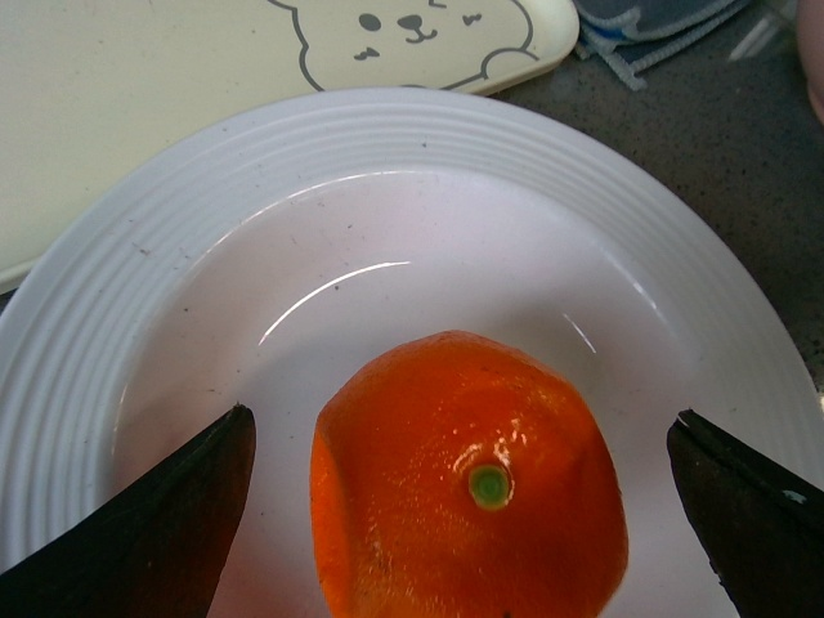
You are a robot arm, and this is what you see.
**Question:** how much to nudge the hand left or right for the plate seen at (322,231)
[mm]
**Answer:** Probably 35 millimeters left.

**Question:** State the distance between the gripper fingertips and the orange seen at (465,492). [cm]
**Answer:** Close to 1.7 centimeters.

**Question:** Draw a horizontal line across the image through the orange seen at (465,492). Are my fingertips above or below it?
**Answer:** In the image, the fingertips are above the orange seen at (465,492).

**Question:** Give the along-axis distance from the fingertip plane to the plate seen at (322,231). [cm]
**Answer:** About 6.7 centimeters along the axis.

